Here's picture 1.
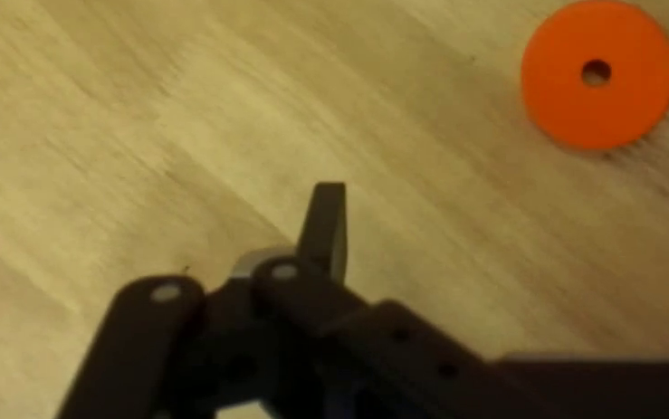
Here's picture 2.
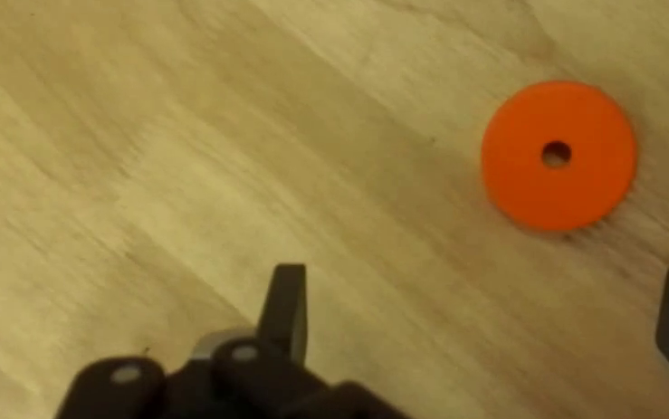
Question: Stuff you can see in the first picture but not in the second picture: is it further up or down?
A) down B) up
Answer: A

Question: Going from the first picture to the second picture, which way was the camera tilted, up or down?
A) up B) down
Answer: A

